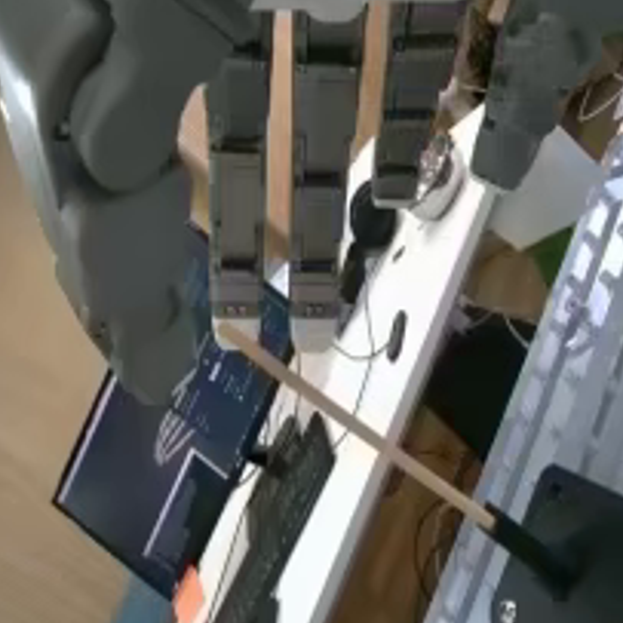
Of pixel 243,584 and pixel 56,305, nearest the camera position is pixel 243,584.
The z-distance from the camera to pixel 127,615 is 2.2 m.
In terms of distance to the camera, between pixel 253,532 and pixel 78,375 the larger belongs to pixel 78,375.
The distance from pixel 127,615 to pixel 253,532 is 1.8 m.
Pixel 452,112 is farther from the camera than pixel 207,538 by 1.6 m.
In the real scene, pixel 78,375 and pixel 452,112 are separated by 2.5 m, point to point.
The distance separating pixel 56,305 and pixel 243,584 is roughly 2.1 m.
